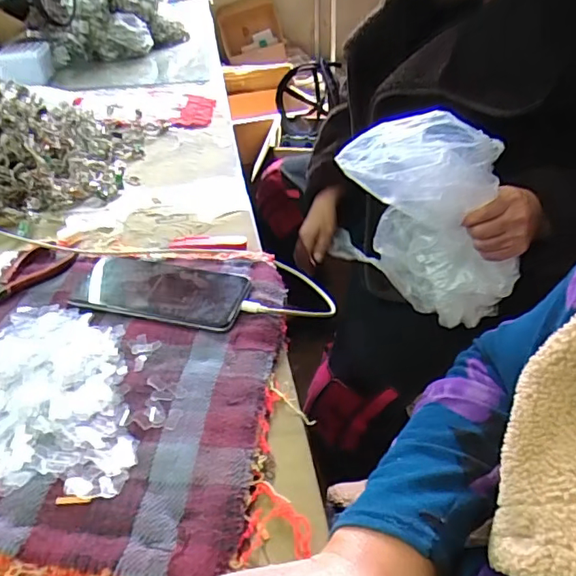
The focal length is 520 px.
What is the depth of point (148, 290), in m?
0.49
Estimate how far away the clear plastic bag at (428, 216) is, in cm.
63.3
